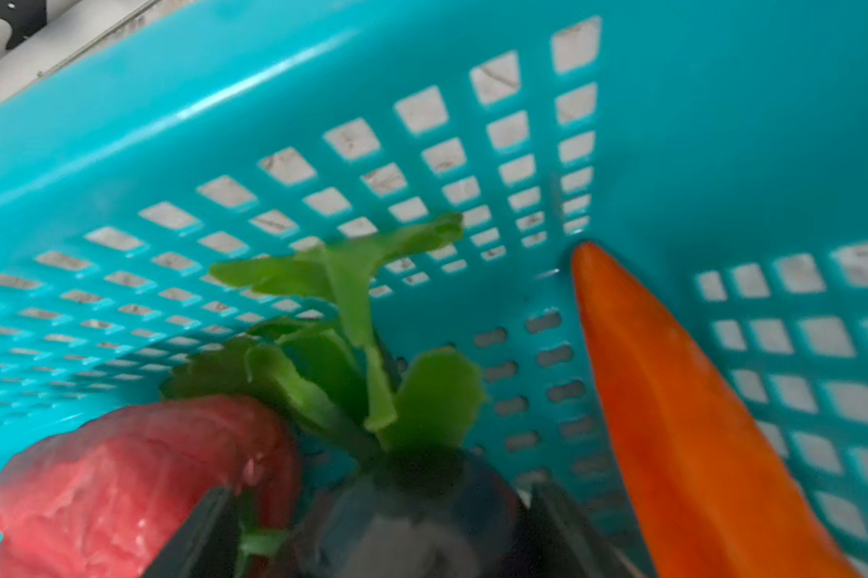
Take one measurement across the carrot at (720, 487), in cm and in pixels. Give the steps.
Real size ≈ 2.9 cm
Endpoints: (646, 542), (772, 451)
Size in the image = √((772 − 646)² + (542 − 451)²) = 155 px
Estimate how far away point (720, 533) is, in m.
0.093
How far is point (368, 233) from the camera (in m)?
0.102
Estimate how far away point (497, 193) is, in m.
0.100
